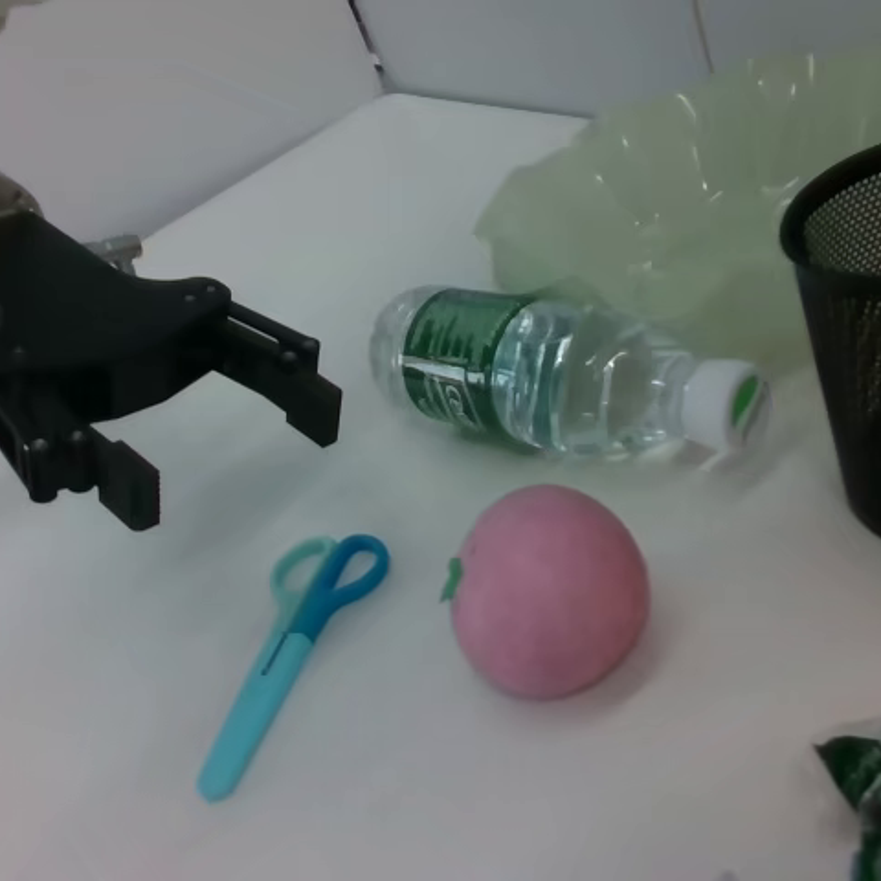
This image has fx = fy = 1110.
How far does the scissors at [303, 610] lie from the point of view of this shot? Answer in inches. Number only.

16.9

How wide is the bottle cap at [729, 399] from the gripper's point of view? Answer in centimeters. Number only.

3.0

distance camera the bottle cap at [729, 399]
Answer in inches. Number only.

14.9

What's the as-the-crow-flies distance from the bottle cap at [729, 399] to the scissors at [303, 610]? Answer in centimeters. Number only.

17.8

